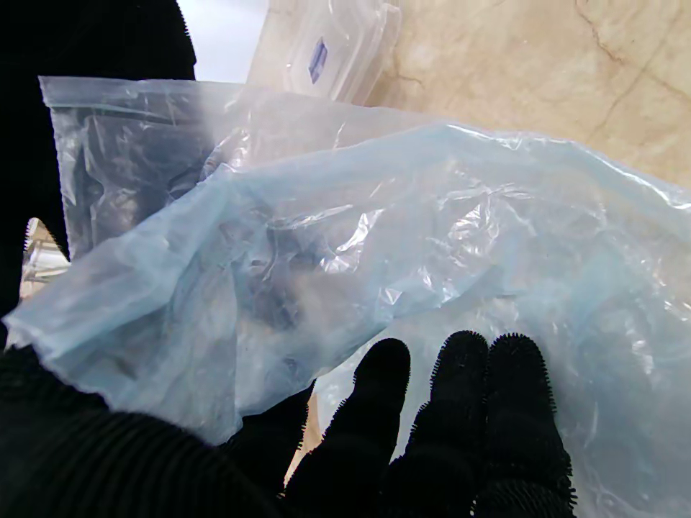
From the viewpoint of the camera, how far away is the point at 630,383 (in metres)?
0.11

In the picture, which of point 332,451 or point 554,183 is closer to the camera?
point 332,451

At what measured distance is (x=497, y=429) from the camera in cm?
8.4

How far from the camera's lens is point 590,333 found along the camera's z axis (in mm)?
124

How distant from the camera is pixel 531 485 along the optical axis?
0.232 feet

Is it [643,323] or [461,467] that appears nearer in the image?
[461,467]

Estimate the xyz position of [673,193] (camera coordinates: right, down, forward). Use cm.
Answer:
(8.9, -1.8, 11.3)

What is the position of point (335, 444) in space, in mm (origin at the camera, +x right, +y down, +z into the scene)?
(-2, 41, 85)

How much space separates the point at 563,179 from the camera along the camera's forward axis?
0.13 meters

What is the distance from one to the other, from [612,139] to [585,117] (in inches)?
0.57

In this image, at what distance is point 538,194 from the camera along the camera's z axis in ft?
0.45

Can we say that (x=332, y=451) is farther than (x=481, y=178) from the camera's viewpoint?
No

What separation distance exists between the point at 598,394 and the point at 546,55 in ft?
0.42

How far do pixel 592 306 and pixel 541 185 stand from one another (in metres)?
0.04

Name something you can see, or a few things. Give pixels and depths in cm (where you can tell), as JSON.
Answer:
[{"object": "crate", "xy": [332, 43], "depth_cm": 34.8}, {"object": "film", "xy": [448, 238]}]

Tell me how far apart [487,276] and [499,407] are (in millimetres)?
60

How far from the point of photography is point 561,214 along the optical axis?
0.434 ft

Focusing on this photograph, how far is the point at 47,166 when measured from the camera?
0.420 ft
